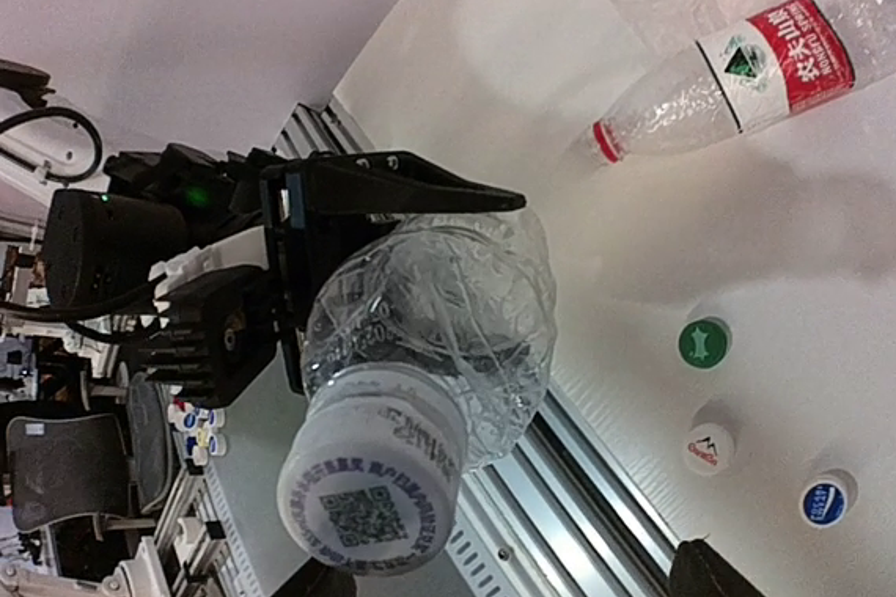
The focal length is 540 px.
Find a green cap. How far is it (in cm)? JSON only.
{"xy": [703, 344], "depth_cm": 31.4}
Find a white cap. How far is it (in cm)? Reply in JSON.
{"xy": [711, 446], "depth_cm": 30.1}
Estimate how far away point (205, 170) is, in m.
0.274
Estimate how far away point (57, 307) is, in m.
0.182
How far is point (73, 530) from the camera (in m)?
1.541
